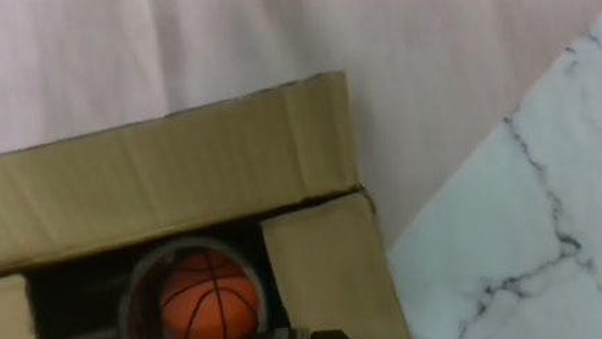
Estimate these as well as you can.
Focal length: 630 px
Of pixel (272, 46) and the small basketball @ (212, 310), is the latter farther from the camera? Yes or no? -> No
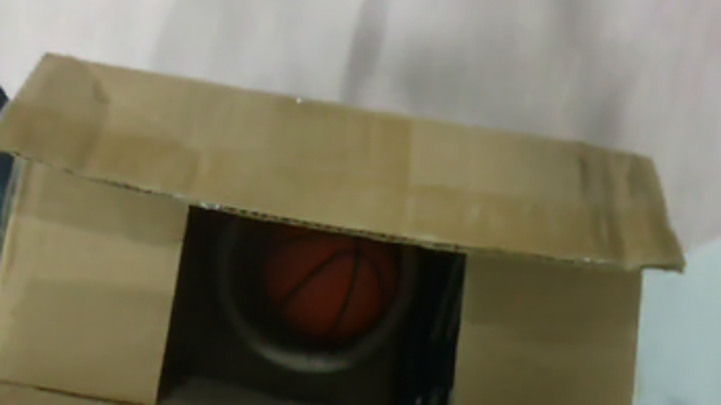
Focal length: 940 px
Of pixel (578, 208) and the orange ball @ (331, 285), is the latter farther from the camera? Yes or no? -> Yes
